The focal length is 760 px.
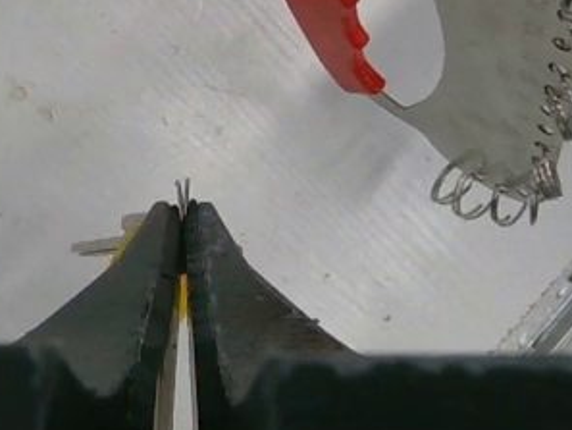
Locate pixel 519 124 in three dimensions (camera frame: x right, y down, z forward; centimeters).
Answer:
(5.8, -2.3, 19.6)

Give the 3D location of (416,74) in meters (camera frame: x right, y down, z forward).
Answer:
(0.051, -0.056, 0.302)

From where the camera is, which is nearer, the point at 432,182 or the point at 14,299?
the point at 14,299

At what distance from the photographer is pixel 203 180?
0.285m

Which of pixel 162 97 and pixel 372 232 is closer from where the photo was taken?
pixel 162 97

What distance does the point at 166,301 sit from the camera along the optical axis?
9.5 centimetres

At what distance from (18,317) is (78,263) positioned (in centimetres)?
2.9

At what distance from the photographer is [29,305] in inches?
10.75

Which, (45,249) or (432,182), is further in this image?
(432,182)

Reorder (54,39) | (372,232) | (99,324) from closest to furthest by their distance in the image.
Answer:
(99,324) → (54,39) → (372,232)

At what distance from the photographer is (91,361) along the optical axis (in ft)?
0.239

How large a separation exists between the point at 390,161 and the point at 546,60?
13.7 cm

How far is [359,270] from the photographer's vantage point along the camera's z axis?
30.1cm

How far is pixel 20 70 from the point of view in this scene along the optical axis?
10.50 inches

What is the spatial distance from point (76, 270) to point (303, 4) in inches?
5.04

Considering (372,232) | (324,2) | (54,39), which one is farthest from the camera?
(372,232)

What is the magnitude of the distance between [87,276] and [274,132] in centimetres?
8.9

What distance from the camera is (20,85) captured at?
0.876ft

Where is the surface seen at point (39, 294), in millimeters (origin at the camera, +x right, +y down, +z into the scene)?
(-91, 29, 274)

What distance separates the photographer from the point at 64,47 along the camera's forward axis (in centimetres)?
27.0

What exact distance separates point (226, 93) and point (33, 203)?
8.3 cm

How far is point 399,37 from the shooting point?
299mm

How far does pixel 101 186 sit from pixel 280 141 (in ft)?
0.230
